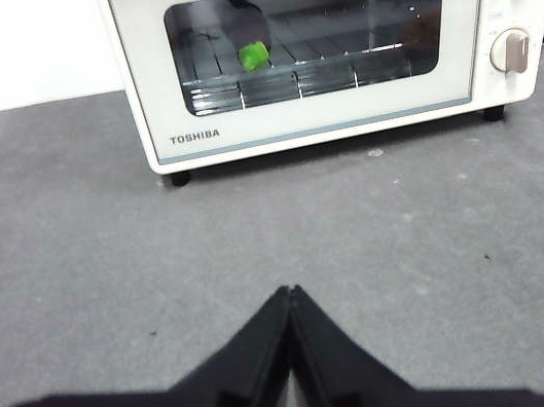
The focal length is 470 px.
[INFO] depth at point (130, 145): 53.7 centimeters
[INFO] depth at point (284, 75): 39.4 centimeters
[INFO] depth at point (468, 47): 40.3 centimeters
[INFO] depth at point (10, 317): 32.0 centimeters
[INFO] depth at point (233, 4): 35.6 centimeters
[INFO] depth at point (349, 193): 39.1 centimeters
